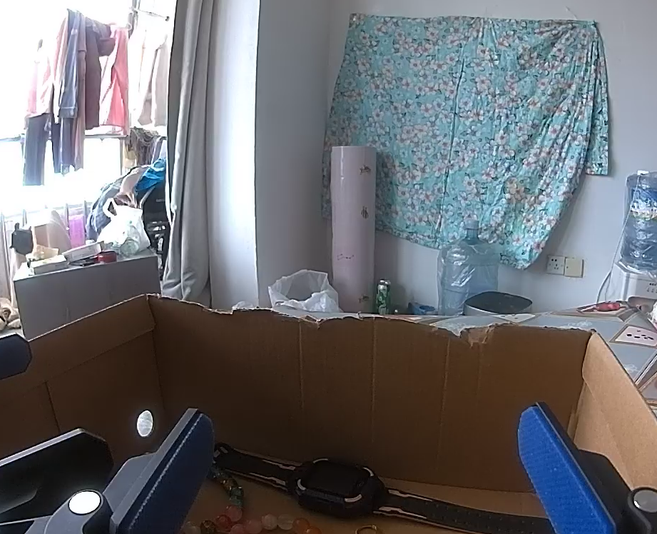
How far away from the viewer does the point at [578, 63] sit, in meters?
Answer:
Roughly 1.57 m.
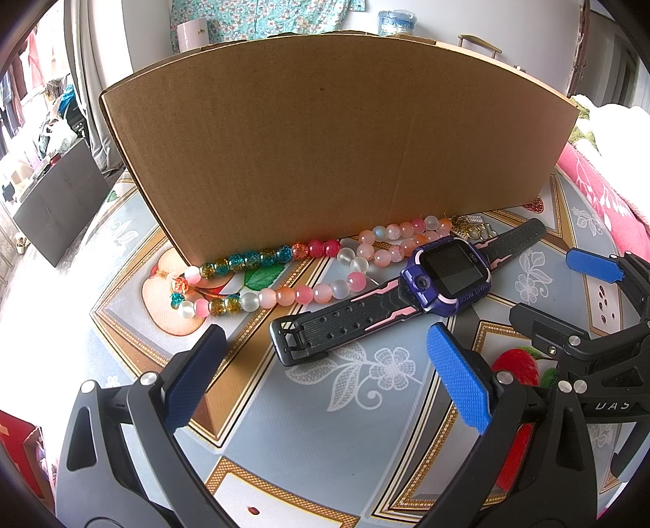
How far away from the viewer does the point at [496, 310] sit, in meters?
Answer:
Roughly 0.12 m.
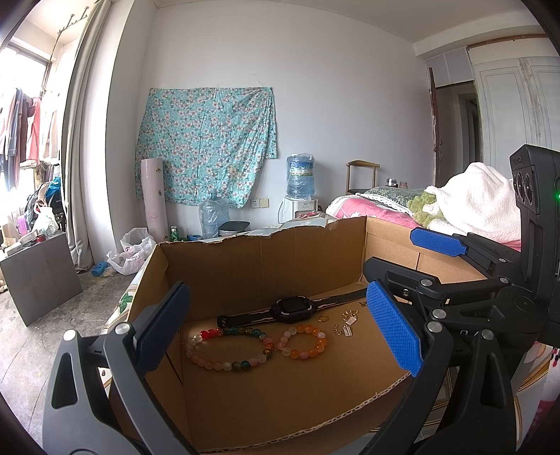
How far away from the viewer does the point at [239, 367] sit, in meters?
Answer:
Roughly 0.18 m.
